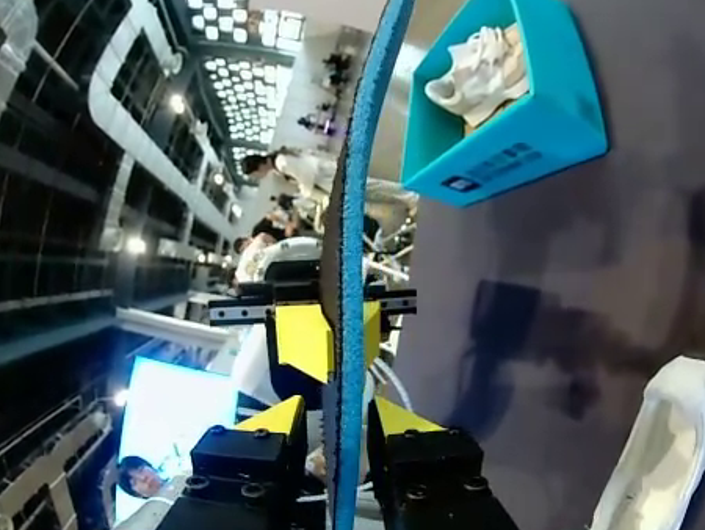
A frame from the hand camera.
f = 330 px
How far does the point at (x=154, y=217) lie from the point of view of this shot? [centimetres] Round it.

638cm

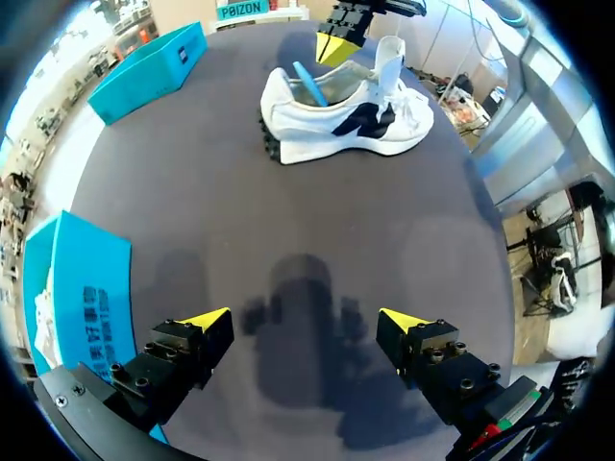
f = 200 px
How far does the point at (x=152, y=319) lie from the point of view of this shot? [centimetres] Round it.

20cm

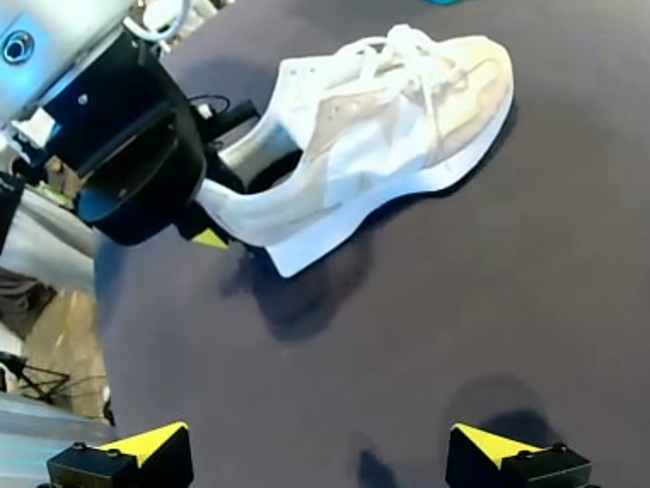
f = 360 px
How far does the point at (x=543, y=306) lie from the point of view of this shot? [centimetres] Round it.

21cm

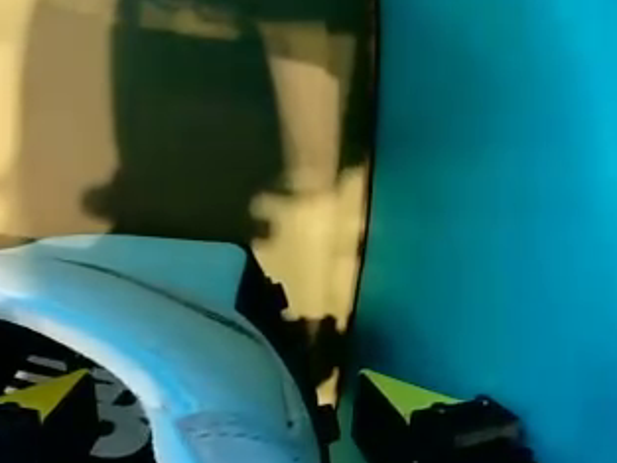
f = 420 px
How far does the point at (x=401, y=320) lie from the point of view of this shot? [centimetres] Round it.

14cm

